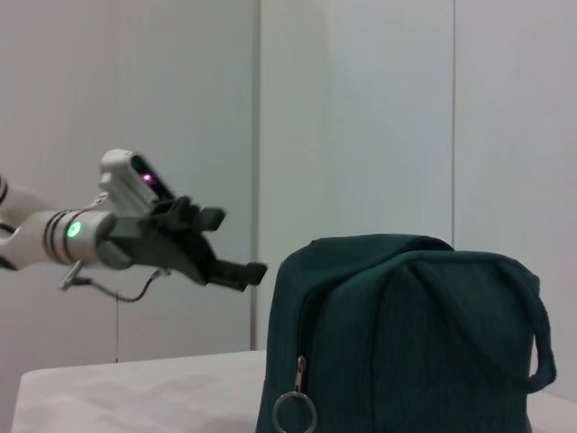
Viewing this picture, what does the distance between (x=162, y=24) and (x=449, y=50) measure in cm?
93.0

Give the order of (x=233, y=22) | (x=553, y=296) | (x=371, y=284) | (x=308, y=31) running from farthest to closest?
(x=233, y=22)
(x=308, y=31)
(x=553, y=296)
(x=371, y=284)

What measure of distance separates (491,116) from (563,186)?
14.6cm

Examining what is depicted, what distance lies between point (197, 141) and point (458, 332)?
1.24m

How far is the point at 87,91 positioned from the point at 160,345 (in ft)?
2.33

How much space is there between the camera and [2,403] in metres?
1.42

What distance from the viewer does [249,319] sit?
1.59 metres

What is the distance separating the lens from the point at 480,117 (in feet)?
2.49

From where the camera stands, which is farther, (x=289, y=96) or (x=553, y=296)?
(x=289, y=96)

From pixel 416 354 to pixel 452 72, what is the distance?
1.804ft

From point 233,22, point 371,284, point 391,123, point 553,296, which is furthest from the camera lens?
point 233,22

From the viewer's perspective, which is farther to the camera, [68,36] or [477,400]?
[68,36]

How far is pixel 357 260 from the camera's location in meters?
0.41

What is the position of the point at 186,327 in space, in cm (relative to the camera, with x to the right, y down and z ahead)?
(-30.5, 30.4, 154.0)

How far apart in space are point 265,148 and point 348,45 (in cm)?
47.7

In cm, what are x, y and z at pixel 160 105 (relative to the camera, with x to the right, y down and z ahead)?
(-36.6, -30.7, 149.1)

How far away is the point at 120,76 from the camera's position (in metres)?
1.46

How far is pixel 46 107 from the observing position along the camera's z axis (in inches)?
55.58

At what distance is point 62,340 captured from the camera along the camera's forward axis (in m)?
1.46

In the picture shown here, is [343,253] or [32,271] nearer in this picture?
[343,253]

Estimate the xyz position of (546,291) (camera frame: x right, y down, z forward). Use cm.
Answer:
(30.6, 8.8, 66.8)

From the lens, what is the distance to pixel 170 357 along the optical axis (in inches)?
60.42

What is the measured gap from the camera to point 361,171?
1030mm
